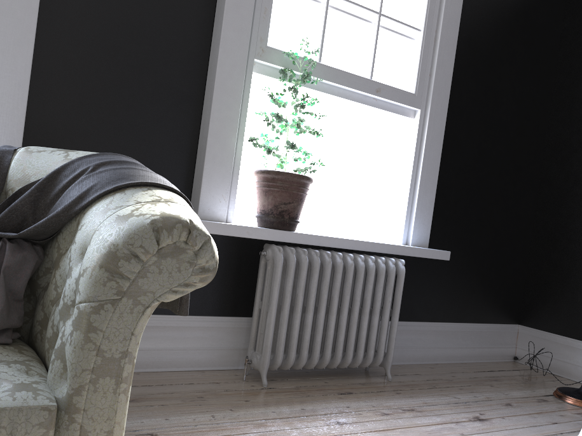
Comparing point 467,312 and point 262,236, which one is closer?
point 262,236

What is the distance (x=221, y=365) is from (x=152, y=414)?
3.00 feet

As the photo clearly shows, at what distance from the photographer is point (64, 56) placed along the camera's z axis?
296 cm

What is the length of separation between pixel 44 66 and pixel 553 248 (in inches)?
163

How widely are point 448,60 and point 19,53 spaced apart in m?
2.85

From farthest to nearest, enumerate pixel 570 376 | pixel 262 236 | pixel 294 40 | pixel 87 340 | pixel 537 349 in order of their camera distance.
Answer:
pixel 537 349, pixel 570 376, pixel 294 40, pixel 262 236, pixel 87 340

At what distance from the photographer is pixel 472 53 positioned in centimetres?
449

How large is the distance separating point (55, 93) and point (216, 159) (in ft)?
2.96

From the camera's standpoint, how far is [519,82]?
4803 millimetres

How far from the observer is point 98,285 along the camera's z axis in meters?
1.50

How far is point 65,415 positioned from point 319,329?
2.10 meters

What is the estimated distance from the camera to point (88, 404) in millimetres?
1478

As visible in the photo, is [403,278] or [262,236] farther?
[403,278]

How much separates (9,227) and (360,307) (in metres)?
2.29

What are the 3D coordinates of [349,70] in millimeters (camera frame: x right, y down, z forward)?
(390, -978, 3782)

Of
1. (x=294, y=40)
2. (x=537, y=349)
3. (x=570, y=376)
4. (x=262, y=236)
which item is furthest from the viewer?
(x=537, y=349)

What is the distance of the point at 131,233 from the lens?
5.02 ft

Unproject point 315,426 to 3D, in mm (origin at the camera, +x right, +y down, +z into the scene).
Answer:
(117, 1011, 2702)

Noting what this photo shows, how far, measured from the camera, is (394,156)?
4.41 metres

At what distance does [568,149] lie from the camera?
15.8 ft

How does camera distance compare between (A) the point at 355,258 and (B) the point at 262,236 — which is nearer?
(B) the point at 262,236

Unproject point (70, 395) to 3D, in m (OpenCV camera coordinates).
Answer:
(-0.58, 0.47, 1.47)

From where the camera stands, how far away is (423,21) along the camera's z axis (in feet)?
13.3
